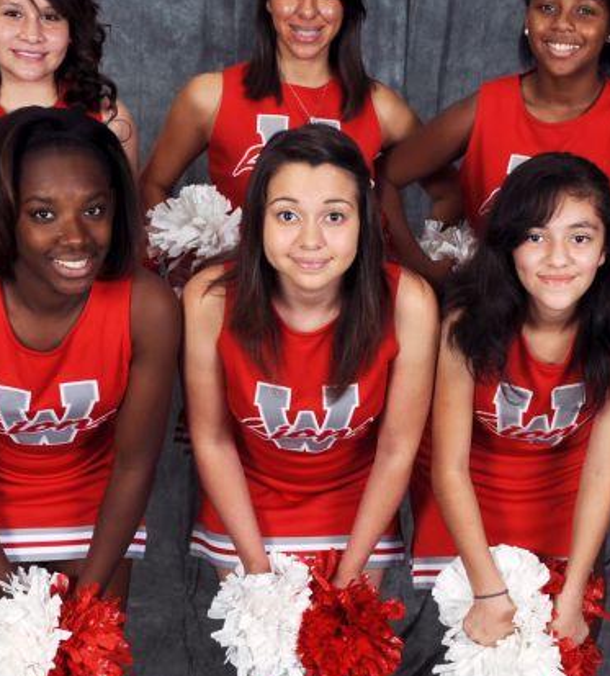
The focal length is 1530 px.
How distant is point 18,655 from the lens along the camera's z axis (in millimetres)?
2517

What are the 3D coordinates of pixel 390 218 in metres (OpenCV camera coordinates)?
(0.18, -0.25, 3.28)

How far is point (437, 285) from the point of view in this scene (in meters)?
3.20

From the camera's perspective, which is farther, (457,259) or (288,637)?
(457,259)

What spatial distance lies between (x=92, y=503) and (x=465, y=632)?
73 cm

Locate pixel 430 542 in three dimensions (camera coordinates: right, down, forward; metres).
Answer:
(0.25, 0.41, 3.03)

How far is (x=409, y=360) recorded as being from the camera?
2741 mm

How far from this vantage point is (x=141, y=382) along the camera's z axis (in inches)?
106

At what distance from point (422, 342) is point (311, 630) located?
0.55 metres

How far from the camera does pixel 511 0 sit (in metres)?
4.58

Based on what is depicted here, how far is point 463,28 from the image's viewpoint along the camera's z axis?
460 centimetres

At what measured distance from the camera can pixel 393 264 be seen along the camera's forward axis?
2834 mm

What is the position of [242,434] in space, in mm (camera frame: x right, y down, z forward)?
(-118, 184, 2910)

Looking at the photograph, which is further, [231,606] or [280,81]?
[280,81]

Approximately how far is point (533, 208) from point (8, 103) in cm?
111

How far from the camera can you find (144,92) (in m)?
4.59

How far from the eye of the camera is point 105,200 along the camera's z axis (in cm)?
256

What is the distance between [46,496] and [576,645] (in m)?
1.02

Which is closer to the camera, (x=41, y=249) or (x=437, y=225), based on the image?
(x=41, y=249)

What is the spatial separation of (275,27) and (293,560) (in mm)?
1159

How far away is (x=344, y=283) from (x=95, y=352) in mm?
456
